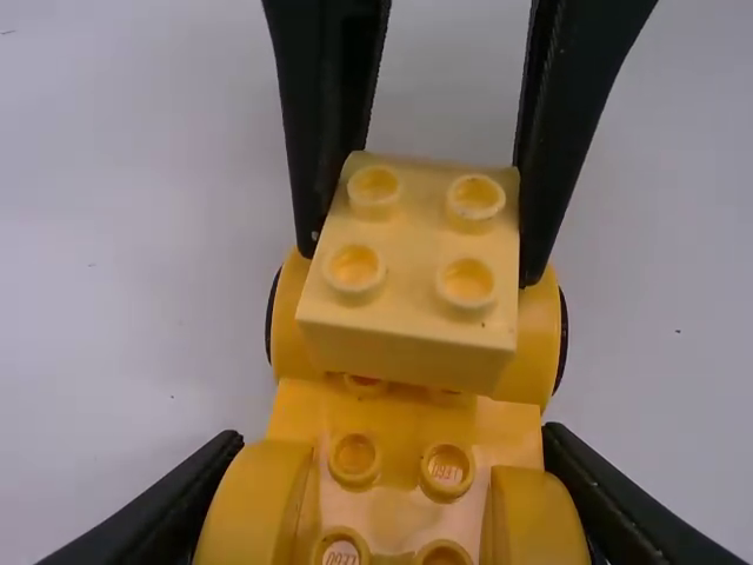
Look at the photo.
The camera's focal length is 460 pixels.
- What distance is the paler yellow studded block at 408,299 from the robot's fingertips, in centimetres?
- From the fingertips, the distance to the paler yellow studded block at 408,299 comes to 4.1 cm.
